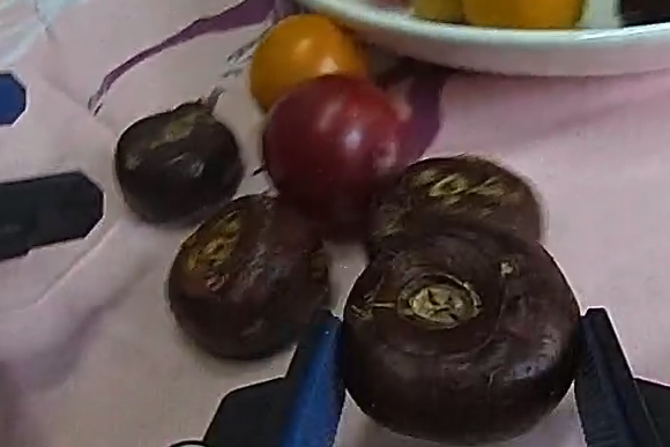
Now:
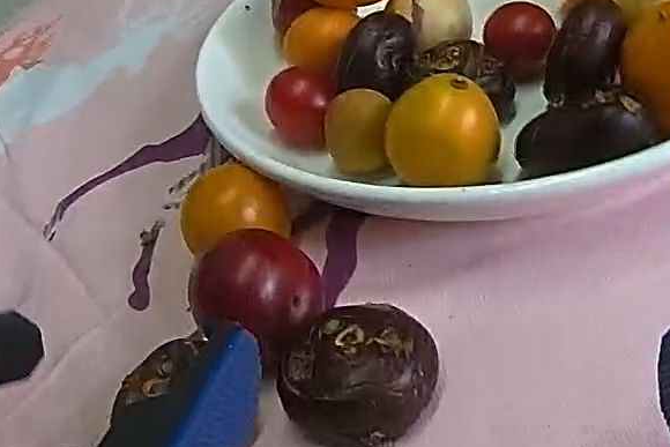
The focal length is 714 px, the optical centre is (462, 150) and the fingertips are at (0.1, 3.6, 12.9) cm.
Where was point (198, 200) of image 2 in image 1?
[268, 52]
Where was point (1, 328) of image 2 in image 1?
[63, 187]
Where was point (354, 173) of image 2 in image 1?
[447, 20]
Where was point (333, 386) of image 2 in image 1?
[427, 241]
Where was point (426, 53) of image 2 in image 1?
out of view
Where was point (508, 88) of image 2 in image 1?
out of view
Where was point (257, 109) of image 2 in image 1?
out of view
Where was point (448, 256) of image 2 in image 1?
[541, 116]
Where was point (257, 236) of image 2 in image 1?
[339, 82]
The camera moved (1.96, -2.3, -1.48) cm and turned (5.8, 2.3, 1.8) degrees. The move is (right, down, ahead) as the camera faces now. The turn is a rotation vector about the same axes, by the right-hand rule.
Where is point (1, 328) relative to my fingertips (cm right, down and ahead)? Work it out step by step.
In image 1: (63, 187)
Lens distortion: too large to triangulate
Depth by eye ≈ 13.8 cm
Right of the camera ≈ -10.8 cm
Down from the camera ≈ 4.2 cm
From the fingertips = (right, down, depth) − fingertips = (-10.8, 4.2, 13.8) − (0.1, 3.6, 12.9) = (-10.9, 0.6, 0.9) cm
Between the fingers? no
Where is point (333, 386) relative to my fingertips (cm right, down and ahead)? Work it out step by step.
In image 1: (427, 241)
Lens distortion: too large to triangulate
Depth by eye ≈ 16.5 cm
Right of the camera ≈ -3.2 cm
Down from the camera ≈ 5.8 cm
From the fingertips = (right, down, depth) − fingertips = (-3.2, 5.8, 16.5) − (0.1, 3.6, 12.9) = (-3.3, 2.2, 3.6) cm
Between the fingers? no
